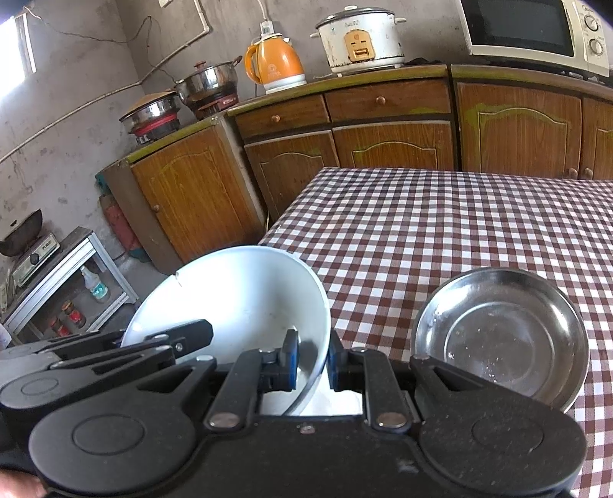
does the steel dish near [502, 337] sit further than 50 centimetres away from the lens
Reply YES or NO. NO
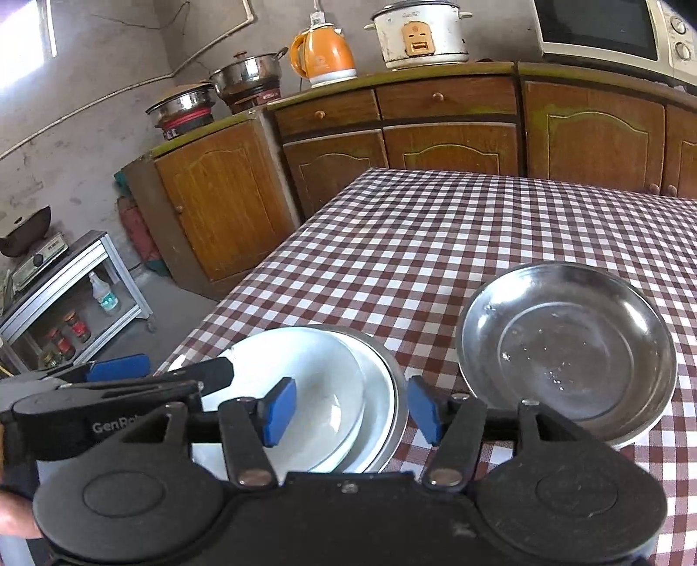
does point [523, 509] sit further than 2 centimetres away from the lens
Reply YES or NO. YES
